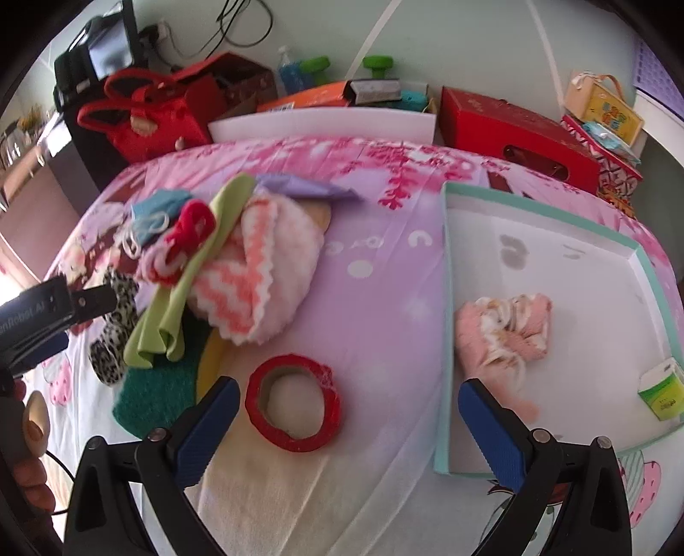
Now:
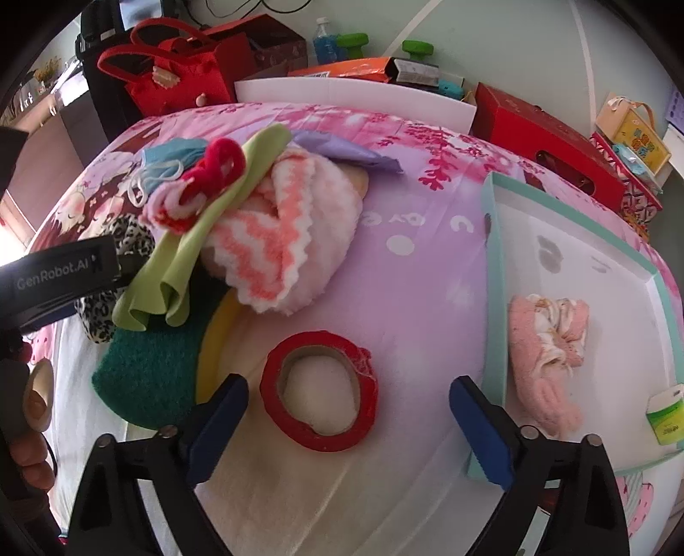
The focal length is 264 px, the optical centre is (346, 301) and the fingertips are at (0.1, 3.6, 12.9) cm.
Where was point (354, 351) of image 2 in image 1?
[317, 368]
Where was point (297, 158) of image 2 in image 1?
[262, 202]
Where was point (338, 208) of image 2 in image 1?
[299, 246]
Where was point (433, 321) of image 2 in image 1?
[391, 335]
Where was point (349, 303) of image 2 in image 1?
[315, 327]
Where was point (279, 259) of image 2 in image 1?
[250, 299]
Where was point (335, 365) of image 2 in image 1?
[306, 381]
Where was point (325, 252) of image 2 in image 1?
[289, 287]
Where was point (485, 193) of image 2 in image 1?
[440, 206]
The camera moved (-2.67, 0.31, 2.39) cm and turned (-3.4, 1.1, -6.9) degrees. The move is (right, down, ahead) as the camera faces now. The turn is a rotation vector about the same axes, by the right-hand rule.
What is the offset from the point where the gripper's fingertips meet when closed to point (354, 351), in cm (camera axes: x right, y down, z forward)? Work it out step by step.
Same point in image 1: (317, 368)
Lens distortion: small
Without the rotation = (317, 368) rotated by (3.4, -1.1, 6.9) degrees = (305, 348)
Parallax in x = 305 - 354 = -49 px
Pixels from centre = 305 - 346 = -41 px
Depth = (focal length × move right - pixels from centre × move ahead) / parallax = (264 × (-2.67) - (-41) × 2.39) / (-49) = (-704.88 - (-97.99)) / (-49) = -606.89 / (-49) = 12.4 cm
Right of the camera = (x - centre x) × depth / focal length = (354 - 346) × 12.4 / 264 = 0.4 cm
Down from the camera = (y - centre y) × depth / focal length = (351 - 301) × 12.4 / 264 = 2.3 cm
From the fingertips = (right, down, depth) - fingertips = (0.4, 2.3, 12.4) - (0.1, 3.6, 12.9) = (0.3, -1.3, -0.5) cm
Between the fingers? maybe
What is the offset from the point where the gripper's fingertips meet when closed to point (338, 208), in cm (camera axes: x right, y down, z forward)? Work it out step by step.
Same point in image 1: (299, 246)
Lens distortion: small
Without the rotation = (299, 246) rotated by (3.4, -1.1, 6.9) degrees = (301, 224)
Parallax in x = 301 - 338 = -37 px
Pixels from centre = 301 - 346 = -45 px
Depth = (focal length × move right - pixels from centre × move ahead) / parallax = (264 × (-2.67) - (-45) × 2.39) / (-37) = (-704.88 - (-107.55)) / (-37) = -597.33 / (-37) = 16.1 cm
Right of the camera ≈ -0.5 cm
Down from the camera ≈ -5.9 cm
From the fingertips = (right, down, depth) - fingertips = (-0.5, -5.9, 16.1) - (0.1, 3.6, 12.9) = (-0.6, -9.5, 3.2) cm
Between the fingers? no
